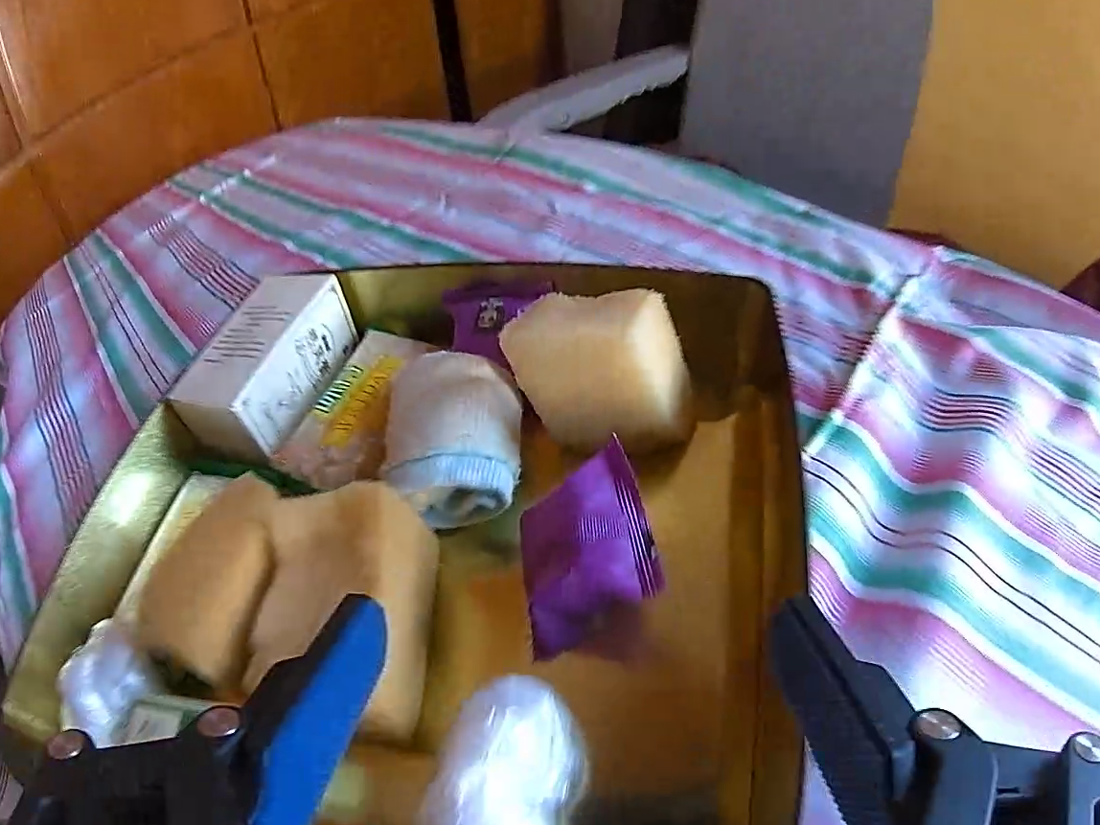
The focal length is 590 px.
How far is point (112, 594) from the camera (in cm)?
19.8
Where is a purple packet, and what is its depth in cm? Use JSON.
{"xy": [590, 561], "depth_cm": 16.7}
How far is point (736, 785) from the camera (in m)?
0.162
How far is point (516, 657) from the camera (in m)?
0.199
